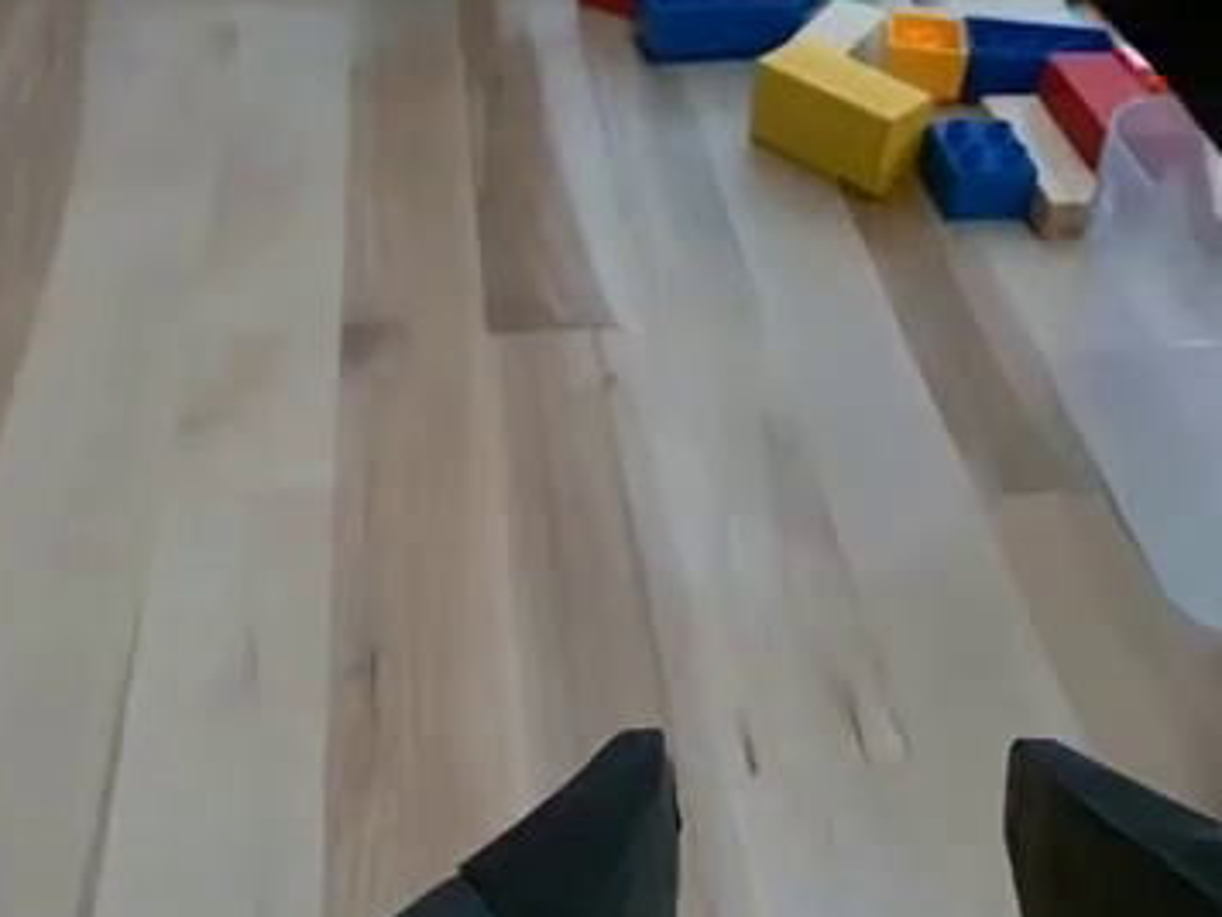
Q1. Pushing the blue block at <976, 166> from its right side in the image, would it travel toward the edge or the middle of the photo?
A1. The middle.

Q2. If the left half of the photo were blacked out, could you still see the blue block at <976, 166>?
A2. Yes.

